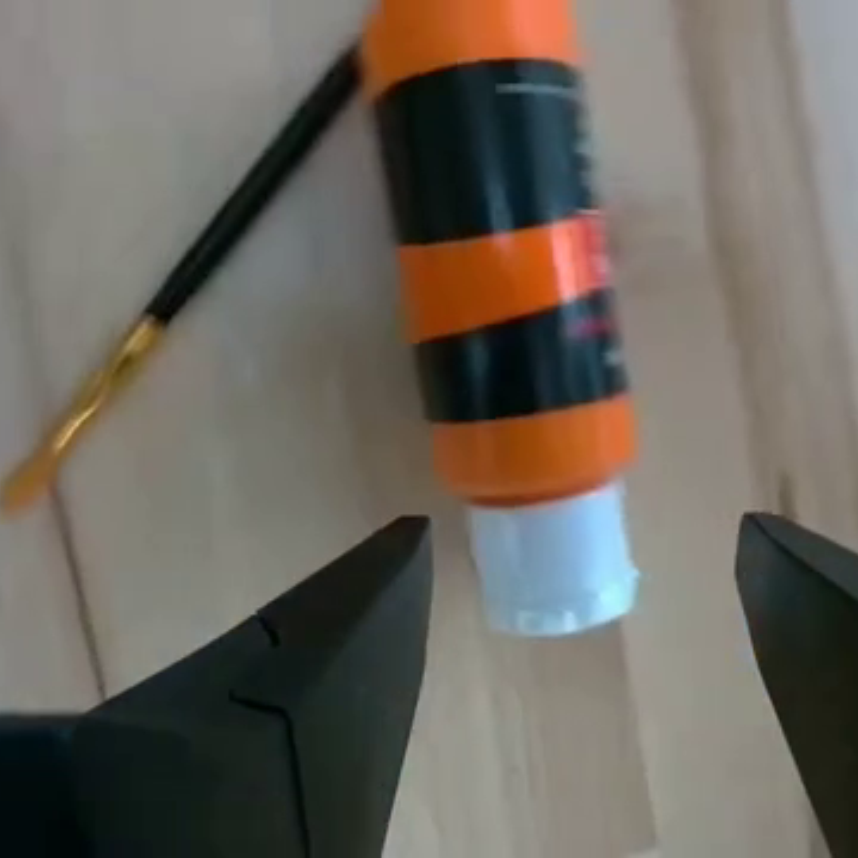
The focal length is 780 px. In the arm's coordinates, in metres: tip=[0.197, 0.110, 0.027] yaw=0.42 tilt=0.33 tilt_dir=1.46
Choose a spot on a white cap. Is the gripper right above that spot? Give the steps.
White cap: at (546, 546)
Going straight down, the gripper lands at: (581, 532)
Offset right in the picture ≈ -0.006 m
Offset up in the picture ≈ -0.003 m
Picture right, in the arm's axes = (cos(yaw), sin(yaw)) = (cos(0.42), sin(0.42)) = (0.913, 0.408)
Picture up, in the arm's axes = (-sin(yaw), cos(yaw)) = (-0.408, 0.913)
Move = offset right × picture right + offset up × picture up = -0.006 × (0.913, 0.408) + (-0.003) × (-0.408, 0.913) = (-0.004, -0.005) m
Target = tip + move = (0.197, 0.110) + (-0.004, -0.005) = (0.193, 0.105) m
Length of the move = √((-0.004)² + (-0.005)²) = 0.006 m
Lined up (within 0.02 m)? 0.006 < 0.02, so yes
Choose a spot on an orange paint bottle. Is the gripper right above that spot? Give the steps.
Orange paint bottle: at (473, 79)
Going straight down, the gripper lands at: (581, 532)
Offset right in the picture ≈ -0.018 m
Offset up in the picture ≈ 0.067 m
Picture right, in the arm's axes = (cos(yaw), sin(yaw)) = (cos(0.42), sin(0.42)) = (0.913, 0.408)
Picture up, in the arm's axes = (-sin(yaw), cos(yaw)) = (-0.408, 0.913)
Move = offset right × picture right + offset up × picture up = -0.018 × (0.913, 0.408) + 0.067 × (-0.408, 0.913) = (-0.044, 0.054) m
Target = tip + move = (0.197, 0.110) + (-0.044, 0.054) = (0.153, 0.164) m
Length of the move = √((-0.044)² + 0.054²) = 0.070 m
Lined up (within 0.02 m)? 0.070 ≥ 0.02, so no
